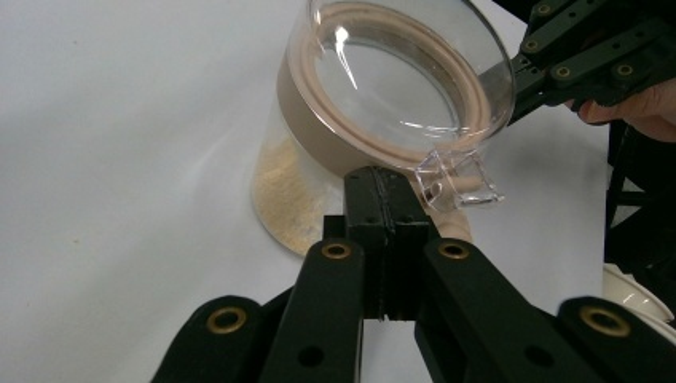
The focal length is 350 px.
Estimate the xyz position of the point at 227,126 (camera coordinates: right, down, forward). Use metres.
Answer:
(-0.063, -0.037, 0.199)

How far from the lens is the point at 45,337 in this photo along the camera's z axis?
0.128 m

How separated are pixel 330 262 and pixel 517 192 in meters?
0.227

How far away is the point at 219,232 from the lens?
169 millimetres

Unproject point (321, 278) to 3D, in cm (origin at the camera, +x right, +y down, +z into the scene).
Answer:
(-0.3, 1.7, 6.6)

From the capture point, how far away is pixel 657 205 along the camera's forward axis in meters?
0.392

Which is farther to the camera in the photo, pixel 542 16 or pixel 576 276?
pixel 576 276

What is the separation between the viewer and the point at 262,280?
0.164 meters

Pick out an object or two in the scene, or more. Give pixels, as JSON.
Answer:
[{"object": "lid latch", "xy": [458, 181]}]

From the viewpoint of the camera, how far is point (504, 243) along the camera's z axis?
0.739ft

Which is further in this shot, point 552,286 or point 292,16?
point 292,16

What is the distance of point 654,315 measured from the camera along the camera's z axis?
247 millimetres

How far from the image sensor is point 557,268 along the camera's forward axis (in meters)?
0.230

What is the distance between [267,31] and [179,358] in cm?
24.4

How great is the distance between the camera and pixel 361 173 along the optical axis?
10.5 centimetres

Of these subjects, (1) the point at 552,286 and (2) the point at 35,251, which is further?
(1) the point at 552,286

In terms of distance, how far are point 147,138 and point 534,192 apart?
0.263 meters

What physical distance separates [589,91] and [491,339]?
0.511 ft
